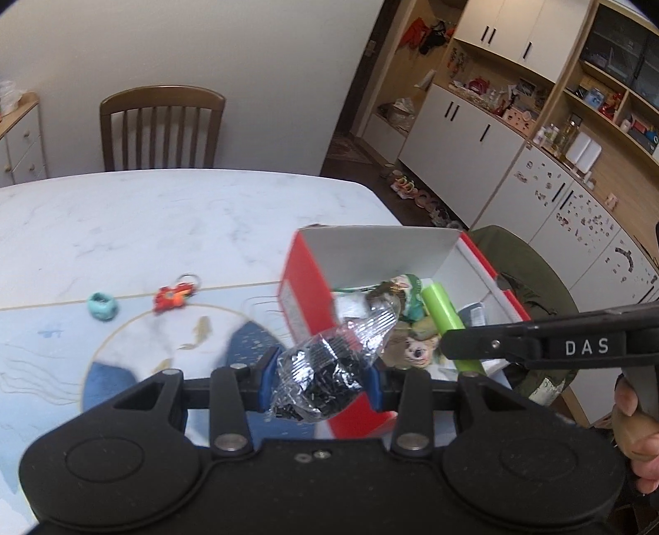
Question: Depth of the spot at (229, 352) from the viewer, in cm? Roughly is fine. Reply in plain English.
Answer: The distance between the lens and the spot at (229, 352) is 31 cm.

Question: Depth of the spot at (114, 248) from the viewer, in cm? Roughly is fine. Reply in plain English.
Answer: The distance between the lens and the spot at (114, 248) is 35 cm.

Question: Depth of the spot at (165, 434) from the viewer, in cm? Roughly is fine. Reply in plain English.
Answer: The distance between the lens and the spot at (165, 434) is 5 cm.

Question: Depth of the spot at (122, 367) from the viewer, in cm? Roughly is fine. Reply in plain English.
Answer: The distance between the lens and the spot at (122, 367) is 25 cm.

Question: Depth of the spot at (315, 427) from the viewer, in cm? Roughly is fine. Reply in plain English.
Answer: The distance between the lens and the spot at (315, 427) is 28 cm.

